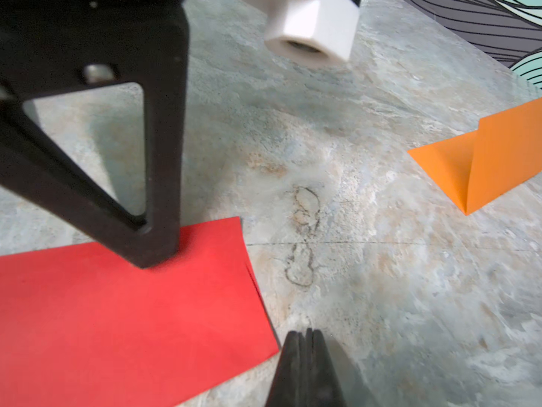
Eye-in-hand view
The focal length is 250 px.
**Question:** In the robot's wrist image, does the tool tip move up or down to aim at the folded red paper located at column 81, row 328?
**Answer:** up

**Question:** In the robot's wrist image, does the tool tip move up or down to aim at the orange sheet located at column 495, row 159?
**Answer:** up

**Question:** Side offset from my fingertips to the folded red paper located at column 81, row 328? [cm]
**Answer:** left: 7.7 cm

